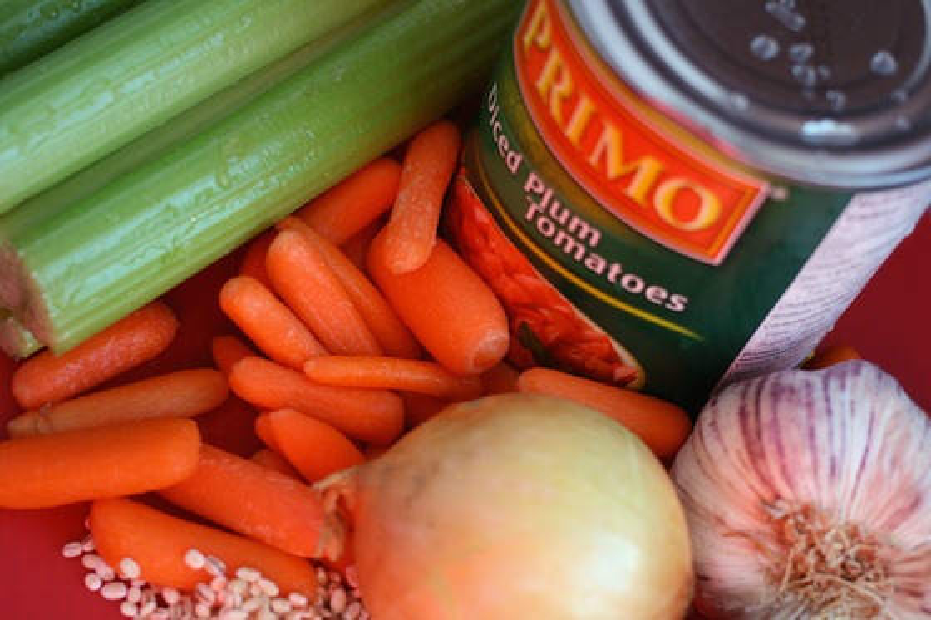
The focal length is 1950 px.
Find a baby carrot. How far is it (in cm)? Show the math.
Location: (183, 537)
Opposite edges: (90, 526), (316, 580)
Size in the image = sqrt((316 - 90)^2 + (580 - 526)^2) = 232 px
True size ≈ 5.4 cm
Distance from the camera = focal length * true size / size in the image = 1950 * 5.4 / 232 = 45.4 cm
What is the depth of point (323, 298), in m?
0.480
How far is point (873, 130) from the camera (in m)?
0.410
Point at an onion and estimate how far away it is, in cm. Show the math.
Location: (516, 517)
Opposite edges: (330, 504), (685, 527)
Size in the image = sqrt((685 - 330)^2 + (527 - 504)^2) = 356 px
True size ≈ 7.7 cm
Distance from the camera = focal length * true size / size in the image = 1950 * 7.7 / 356 = 42.2 cm
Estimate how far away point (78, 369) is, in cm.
47.4
